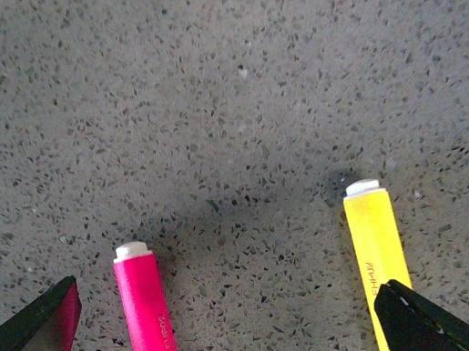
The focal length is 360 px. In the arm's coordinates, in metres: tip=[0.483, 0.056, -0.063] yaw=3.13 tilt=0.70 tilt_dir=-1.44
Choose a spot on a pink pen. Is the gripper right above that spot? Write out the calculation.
Pink pen: at (136, 265)
Going straight down, the gripper lands at: (221, 281)
Gap right in the picture ≈ -0.030 m
Gap up in the picture ≈ 0.006 m
Picture right, in the arm's axes = (cos(yaw), sin(yaw)) = (cos(3.13), sin(3.13)) = (-1.000, 0.012)
Picture up, in the arm's axes = (-sin(yaw), cos(yaw)) = (-0.012, -1.000)
Move = gap right · picture right + gap up · picture up = -0.030 · (-1.000, 0.012) + 0.006 · (-0.012, -1.000) = (0.030, -0.006) m
Target = tip + move = (0.483, 0.056) + (0.030, -0.006) = (0.513, 0.050) m
Length of the move = √(0.030² + (-0.006)²) = 0.031 m
Lined up (within 0.02 m)? 0.031 ≥ 0.02, so no
